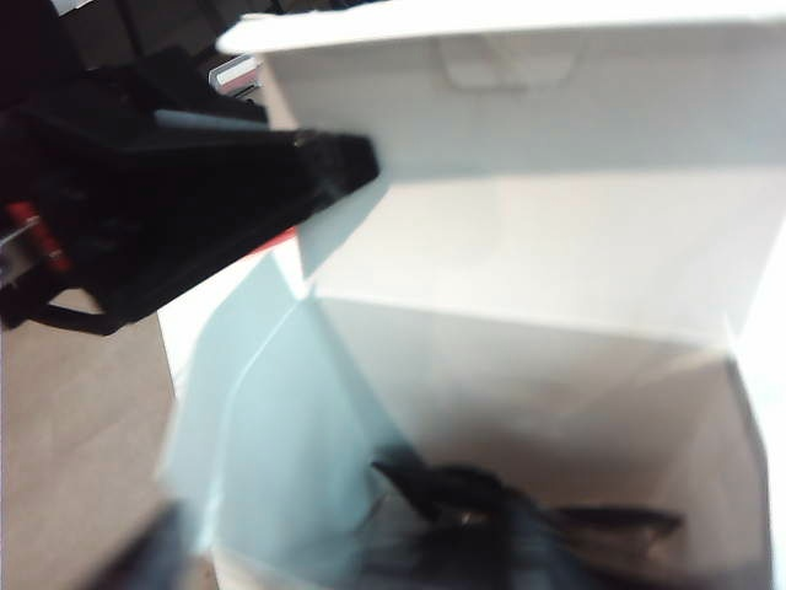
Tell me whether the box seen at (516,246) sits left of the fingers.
No.
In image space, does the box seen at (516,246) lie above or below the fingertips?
Above.
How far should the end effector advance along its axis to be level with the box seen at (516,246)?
6.8cm.
